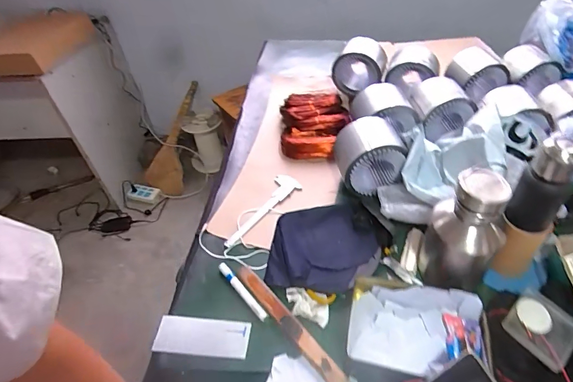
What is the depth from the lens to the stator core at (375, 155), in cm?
85.4
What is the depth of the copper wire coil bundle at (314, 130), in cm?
102.4
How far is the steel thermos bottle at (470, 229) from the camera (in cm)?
63.2
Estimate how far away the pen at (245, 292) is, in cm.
68.8
